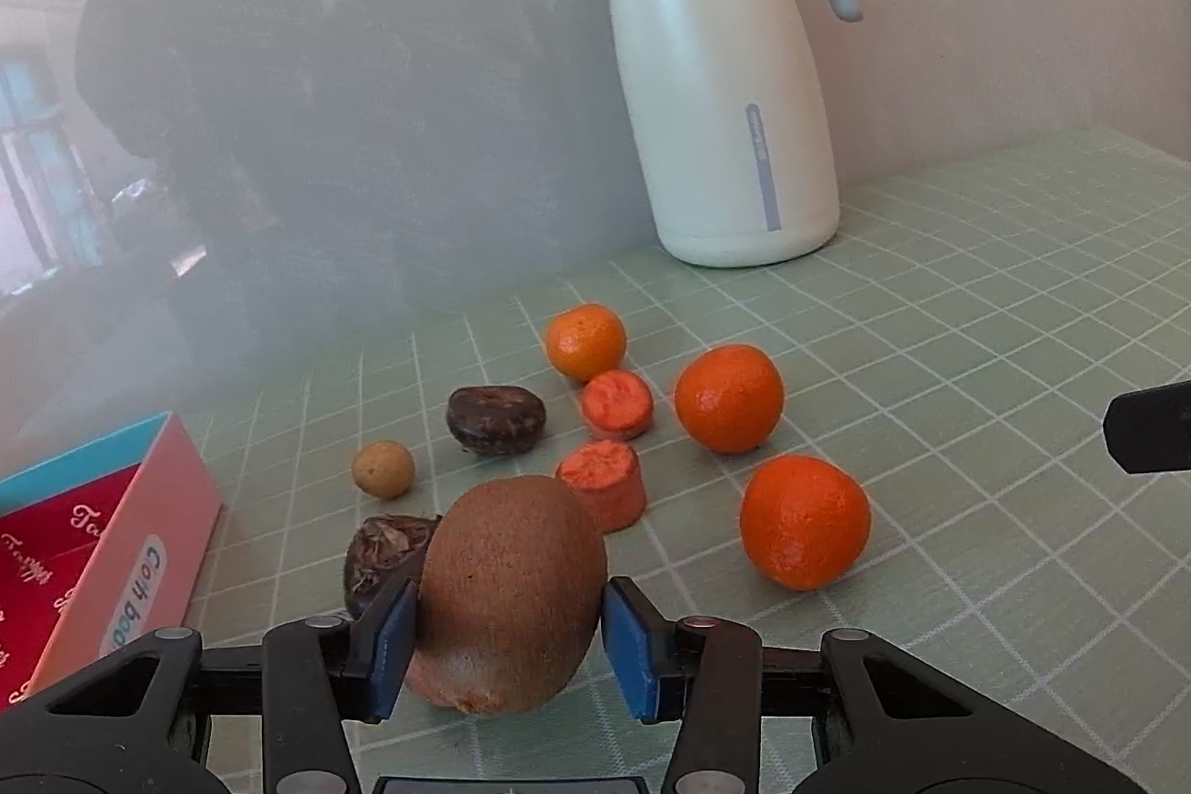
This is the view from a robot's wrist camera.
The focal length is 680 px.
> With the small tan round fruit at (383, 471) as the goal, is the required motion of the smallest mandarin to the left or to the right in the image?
left
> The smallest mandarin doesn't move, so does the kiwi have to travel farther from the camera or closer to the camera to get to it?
farther
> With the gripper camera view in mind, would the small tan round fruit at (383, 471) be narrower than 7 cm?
Yes.
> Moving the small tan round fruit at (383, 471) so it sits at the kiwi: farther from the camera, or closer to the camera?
closer
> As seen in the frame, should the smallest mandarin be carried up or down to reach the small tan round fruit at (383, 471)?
down
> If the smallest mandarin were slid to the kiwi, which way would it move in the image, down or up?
down
